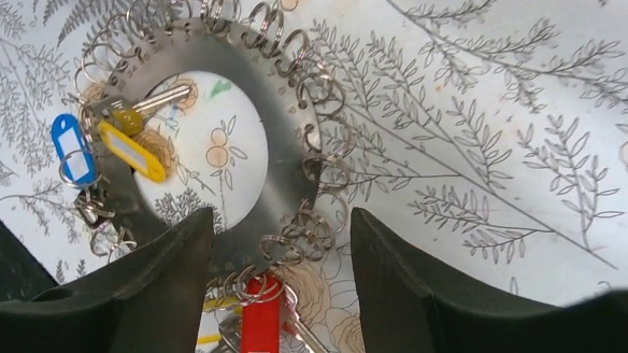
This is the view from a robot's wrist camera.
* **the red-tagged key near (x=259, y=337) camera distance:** 19.4 cm
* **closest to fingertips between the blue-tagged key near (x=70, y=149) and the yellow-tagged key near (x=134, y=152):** the yellow-tagged key
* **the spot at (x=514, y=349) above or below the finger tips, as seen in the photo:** below
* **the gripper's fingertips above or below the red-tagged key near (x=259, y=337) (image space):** above
